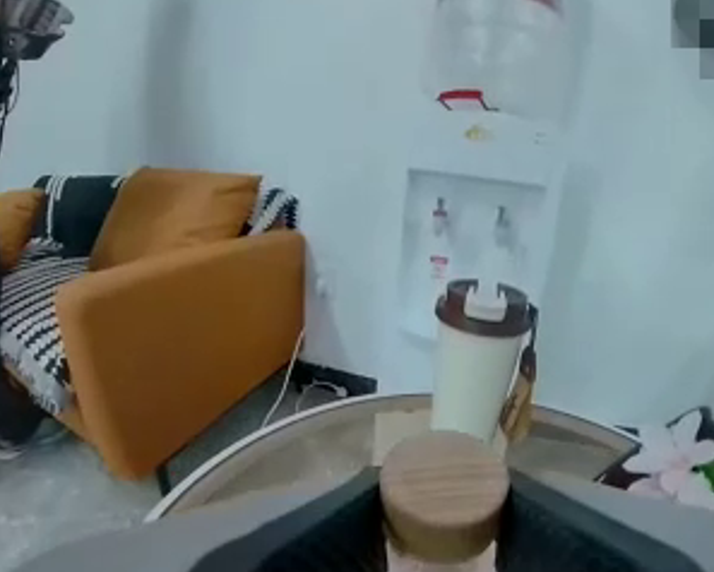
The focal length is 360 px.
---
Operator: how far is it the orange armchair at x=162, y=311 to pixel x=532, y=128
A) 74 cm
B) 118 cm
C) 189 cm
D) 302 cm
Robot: A
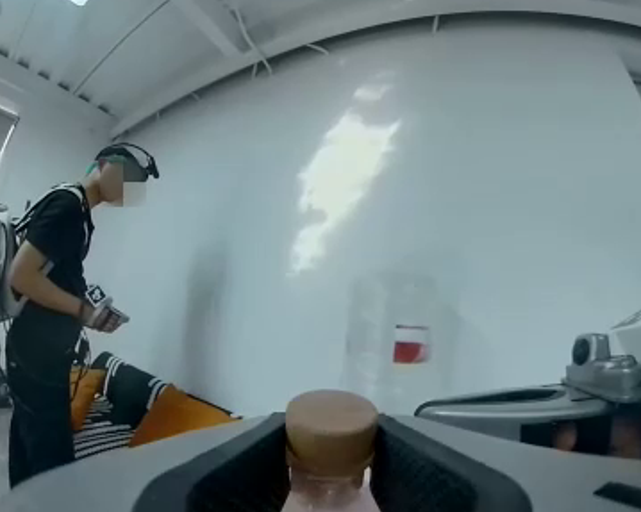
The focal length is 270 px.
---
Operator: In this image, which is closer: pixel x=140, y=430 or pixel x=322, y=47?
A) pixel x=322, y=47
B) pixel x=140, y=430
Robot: B
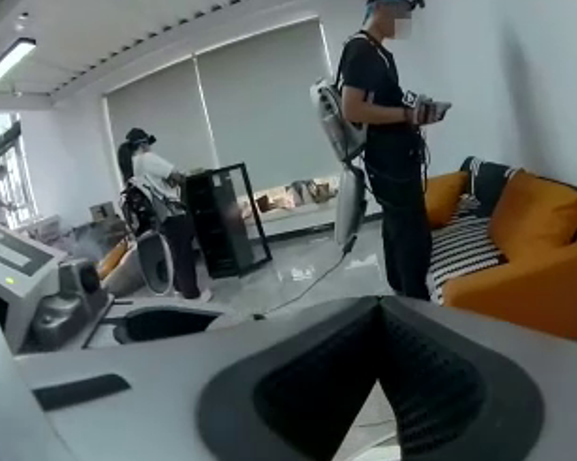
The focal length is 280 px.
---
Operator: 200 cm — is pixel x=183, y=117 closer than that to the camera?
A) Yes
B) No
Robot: B
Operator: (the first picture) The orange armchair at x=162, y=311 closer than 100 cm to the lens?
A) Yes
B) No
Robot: A
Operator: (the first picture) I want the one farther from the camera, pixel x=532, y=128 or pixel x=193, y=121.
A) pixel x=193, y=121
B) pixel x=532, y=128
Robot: A
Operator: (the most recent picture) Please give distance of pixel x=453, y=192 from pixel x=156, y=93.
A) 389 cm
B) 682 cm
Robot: A
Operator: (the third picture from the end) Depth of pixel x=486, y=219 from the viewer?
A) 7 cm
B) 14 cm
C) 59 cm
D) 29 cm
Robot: C
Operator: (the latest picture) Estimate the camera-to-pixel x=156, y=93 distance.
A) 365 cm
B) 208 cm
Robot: A
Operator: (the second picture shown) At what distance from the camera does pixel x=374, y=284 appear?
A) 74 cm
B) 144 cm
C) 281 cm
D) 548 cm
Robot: A
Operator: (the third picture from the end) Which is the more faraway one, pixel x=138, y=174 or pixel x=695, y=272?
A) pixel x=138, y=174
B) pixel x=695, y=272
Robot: A
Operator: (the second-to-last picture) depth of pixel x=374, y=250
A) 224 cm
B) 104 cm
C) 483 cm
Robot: B
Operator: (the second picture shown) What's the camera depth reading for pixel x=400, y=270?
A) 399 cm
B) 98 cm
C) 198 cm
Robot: B
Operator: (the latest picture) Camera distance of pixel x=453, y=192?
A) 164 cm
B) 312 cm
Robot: A
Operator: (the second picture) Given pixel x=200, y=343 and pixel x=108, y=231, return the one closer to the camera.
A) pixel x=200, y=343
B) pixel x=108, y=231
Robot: A
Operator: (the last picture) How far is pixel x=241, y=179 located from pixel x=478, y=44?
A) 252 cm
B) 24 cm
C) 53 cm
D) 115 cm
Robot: A
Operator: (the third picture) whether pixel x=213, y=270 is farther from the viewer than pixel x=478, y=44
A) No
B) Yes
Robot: B
